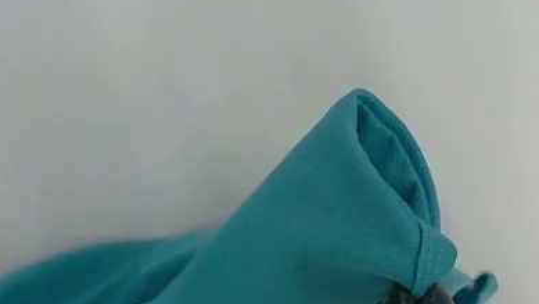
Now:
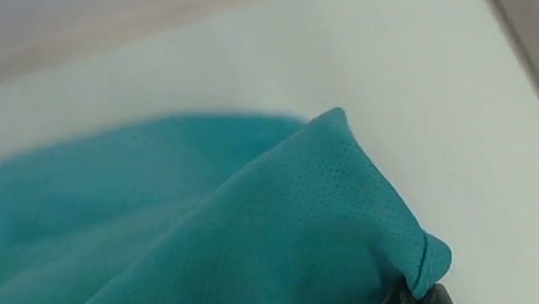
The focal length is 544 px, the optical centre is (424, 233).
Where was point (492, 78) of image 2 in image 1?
out of view
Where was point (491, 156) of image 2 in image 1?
[522, 22]
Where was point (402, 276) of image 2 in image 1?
moved
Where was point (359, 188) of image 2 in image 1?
moved
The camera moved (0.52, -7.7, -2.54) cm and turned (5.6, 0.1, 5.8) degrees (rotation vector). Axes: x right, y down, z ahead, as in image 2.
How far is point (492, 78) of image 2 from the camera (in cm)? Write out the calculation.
Same point in image 1: out of view, so can't triangulate
Estimated depth ≈ 57.1 cm
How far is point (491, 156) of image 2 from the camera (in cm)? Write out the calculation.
Same point in image 1: (522, 22)
Lens distortion: small
Corrected for the turn = (522, 22) rotated by (-5.6, -0.1, -5.8) degrees = (499, 73)
Shift in y = 73 − 156 = -83 px
Pixels from centre = 73 − 233 = -160 px
Depth = (focal length × move down − pixels from centre × move ahead) ÷ shift = (544 × (-7.7) − (-160) × (-2.54)) ÷ (-83) = (-4188.8 − 406.4) ÷ (-83) = -4595.2 ÷ (-83) = 55.4 cm
